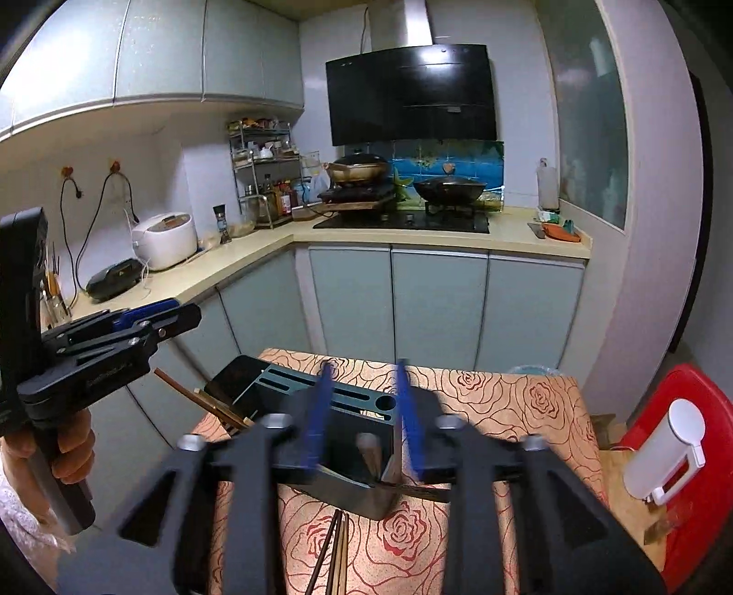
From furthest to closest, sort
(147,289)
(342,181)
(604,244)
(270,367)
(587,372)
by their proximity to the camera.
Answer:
1. (342,181)
2. (147,289)
3. (587,372)
4. (604,244)
5. (270,367)

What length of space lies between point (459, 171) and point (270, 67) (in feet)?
3.806

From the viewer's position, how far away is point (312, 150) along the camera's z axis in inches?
59.23

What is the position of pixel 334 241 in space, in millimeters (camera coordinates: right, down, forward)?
(-118, -237, 1114)

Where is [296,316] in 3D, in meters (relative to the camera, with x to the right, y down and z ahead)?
(-0.315, 0.074, 1.288)

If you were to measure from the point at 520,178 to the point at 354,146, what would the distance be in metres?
0.908

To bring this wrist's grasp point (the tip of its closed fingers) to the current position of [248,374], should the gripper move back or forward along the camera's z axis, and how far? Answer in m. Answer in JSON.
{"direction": "forward", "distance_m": 0.193}

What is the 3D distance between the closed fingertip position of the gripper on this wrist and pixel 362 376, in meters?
0.389

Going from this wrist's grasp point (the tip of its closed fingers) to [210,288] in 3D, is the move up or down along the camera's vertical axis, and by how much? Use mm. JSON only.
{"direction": "up", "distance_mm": 74}

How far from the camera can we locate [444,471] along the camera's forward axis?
0.207ft

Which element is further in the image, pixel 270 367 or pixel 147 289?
pixel 147 289

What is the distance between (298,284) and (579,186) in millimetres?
1320

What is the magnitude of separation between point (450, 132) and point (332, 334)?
3.710 ft

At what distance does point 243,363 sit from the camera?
0.321 m

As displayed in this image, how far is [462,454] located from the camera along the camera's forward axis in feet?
0.210

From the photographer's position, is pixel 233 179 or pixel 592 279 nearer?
pixel 592 279

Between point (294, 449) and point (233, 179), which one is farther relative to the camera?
point (233, 179)

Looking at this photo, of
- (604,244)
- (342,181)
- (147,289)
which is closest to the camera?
(604,244)

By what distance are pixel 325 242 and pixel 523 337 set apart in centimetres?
89.0

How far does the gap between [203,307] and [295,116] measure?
4.279ft

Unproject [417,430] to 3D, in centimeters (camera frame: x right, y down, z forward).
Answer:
(1.6, 3.9, 7.8)

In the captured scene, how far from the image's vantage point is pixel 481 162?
1219 mm

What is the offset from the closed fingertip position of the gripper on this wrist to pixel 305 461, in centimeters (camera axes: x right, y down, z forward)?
(-1.7, 0.7, -6.3)

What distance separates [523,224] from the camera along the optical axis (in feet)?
3.476

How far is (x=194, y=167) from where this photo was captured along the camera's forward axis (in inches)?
39.84

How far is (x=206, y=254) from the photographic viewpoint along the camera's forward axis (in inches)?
41.15

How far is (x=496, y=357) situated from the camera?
1.074 meters
